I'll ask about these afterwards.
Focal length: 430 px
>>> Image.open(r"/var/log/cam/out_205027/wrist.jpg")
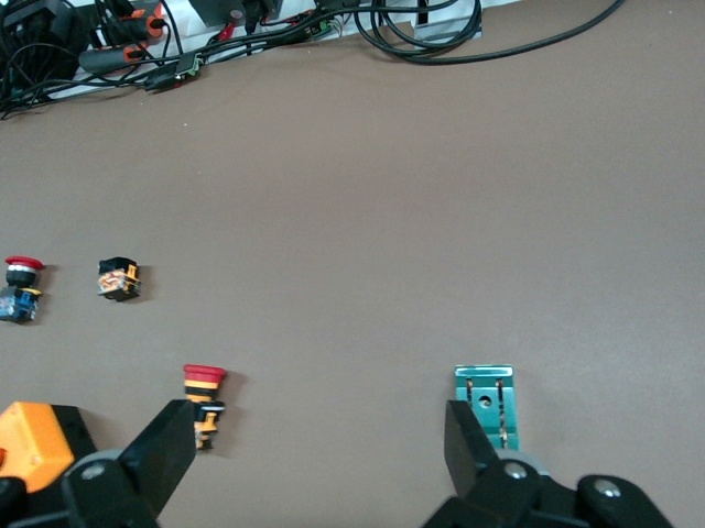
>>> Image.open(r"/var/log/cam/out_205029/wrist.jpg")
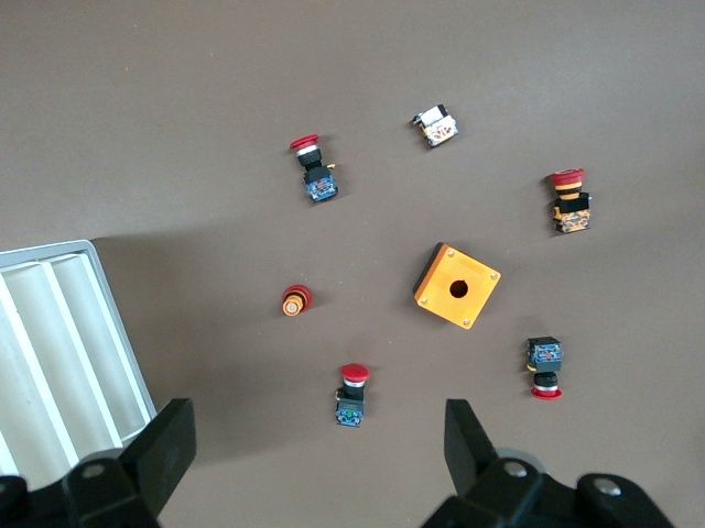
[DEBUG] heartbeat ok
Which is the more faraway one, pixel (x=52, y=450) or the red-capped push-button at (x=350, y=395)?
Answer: The red-capped push-button at (x=350, y=395)
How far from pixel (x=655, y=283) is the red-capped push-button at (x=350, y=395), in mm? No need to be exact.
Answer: About 431 millimetres
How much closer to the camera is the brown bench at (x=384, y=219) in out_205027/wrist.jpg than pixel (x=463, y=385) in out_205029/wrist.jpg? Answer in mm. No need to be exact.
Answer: 160 millimetres
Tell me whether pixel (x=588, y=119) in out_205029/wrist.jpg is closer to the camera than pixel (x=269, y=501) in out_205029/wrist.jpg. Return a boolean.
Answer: True
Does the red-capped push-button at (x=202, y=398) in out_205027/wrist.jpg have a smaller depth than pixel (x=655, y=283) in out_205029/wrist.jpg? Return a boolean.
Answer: True
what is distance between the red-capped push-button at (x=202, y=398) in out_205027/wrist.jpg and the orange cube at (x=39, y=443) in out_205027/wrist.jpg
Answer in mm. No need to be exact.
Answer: About 149 millimetres
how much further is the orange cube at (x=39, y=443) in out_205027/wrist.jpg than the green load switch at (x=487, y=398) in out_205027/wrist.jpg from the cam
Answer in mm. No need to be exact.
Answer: About 78 millimetres
